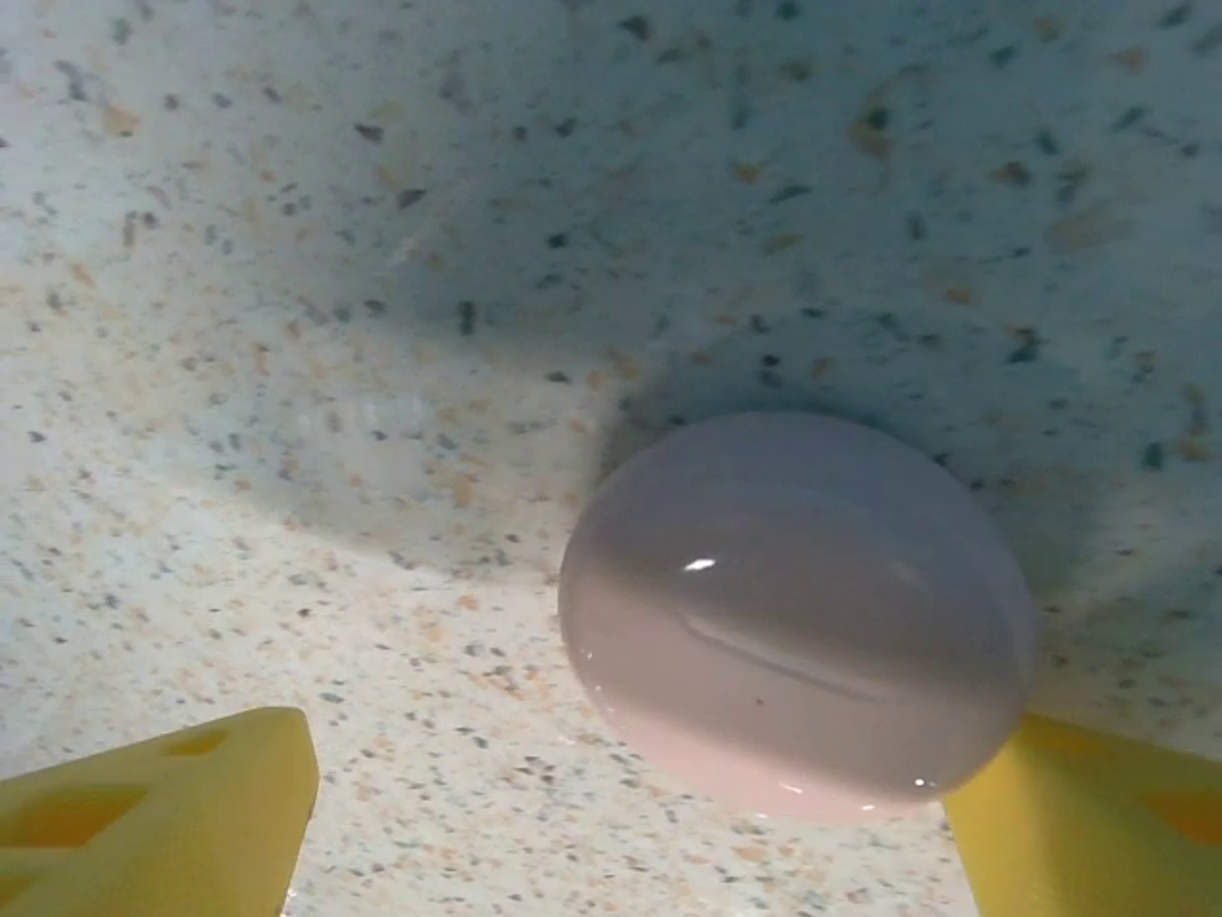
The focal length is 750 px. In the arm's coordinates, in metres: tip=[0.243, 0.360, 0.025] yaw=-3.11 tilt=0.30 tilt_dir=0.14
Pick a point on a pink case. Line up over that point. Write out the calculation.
Pink case: at (802, 612)
Where the gripper would land: (624, 743)
Error right in the image ≈ 0.020 m
Error up in the image ≈ 0.026 m
Image right, in the arm's axes = (cos(yaw), sin(yaw)) = (cos(-3.11), sin(-3.11)) = (-1.000, -0.032)
Image up, in the arm's axes = (-sin(yaw), cos(yaw)) = (0.032, -1.000)
Move = error right × image right + error up × image up = 0.020 × (-1.000, -0.032) + 0.026 × (0.032, -1.000) = (-0.019, -0.027) m
Goal = tip + move = (0.243, 0.360) + (-0.019, -0.027) = (0.224, 0.333) m
Distance to move = √((-0.019)² + (-0.027)²) = 0.033 m
Lined up already (within 0.02 m)? 0.033 ≥ 0.02, so no
